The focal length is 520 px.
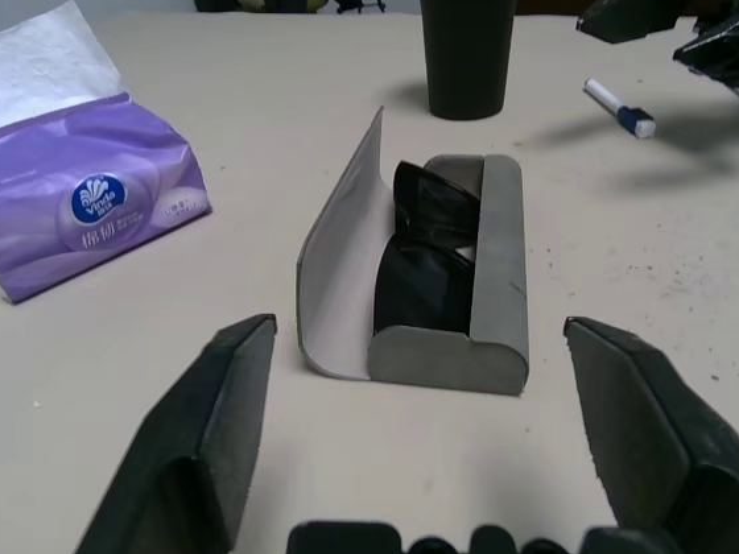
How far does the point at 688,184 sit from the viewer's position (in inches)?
11.45

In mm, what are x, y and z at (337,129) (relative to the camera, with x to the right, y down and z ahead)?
(-25, -117, 412)

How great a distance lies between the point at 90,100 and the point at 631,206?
304 millimetres

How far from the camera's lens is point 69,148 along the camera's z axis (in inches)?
10.56

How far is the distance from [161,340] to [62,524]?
84mm

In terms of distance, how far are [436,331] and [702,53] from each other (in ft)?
0.608

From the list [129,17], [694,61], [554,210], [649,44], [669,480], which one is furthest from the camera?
[129,17]

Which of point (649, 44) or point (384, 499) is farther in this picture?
point (649, 44)

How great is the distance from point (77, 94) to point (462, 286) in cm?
23.7

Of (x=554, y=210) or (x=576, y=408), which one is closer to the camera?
(x=576, y=408)

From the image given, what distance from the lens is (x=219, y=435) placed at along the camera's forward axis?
85mm

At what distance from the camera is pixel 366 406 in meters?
0.188

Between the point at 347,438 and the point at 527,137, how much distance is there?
0.884ft

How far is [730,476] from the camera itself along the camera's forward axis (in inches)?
2.73

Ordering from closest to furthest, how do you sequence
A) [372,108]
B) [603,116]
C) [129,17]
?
1. [603,116]
2. [372,108]
3. [129,17]

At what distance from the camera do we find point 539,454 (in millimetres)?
166

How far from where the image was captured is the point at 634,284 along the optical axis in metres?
0.227

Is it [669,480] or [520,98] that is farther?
[520,98]

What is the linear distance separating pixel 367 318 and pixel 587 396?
0.412ft

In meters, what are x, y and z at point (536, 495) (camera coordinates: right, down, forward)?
(0.050, 0.066, 0.154)

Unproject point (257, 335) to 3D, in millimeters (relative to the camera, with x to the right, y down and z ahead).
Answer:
(-23, 12, 110)

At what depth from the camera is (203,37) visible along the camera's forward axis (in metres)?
0.767

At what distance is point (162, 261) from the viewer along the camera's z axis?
281 millimetres
